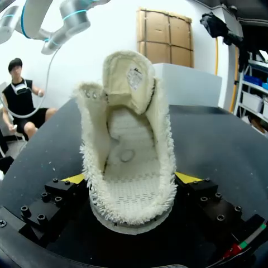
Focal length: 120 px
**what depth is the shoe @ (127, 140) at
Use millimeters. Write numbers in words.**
one hundred fifty-seven millimetres

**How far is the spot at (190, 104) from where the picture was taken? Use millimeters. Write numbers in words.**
four hundred two millimetres

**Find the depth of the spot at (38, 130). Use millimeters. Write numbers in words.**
two hundred twenty-three millimetres

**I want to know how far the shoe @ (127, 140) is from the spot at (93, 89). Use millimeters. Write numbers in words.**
eighty millimetres

